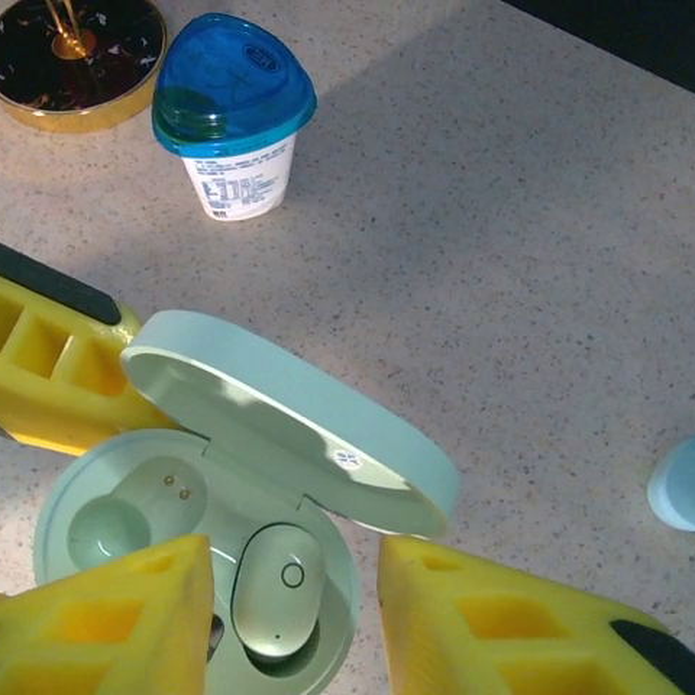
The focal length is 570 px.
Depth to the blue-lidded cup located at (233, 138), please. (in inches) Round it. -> Close to 13in.
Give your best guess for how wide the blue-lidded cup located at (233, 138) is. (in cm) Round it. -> Close to 9cm.
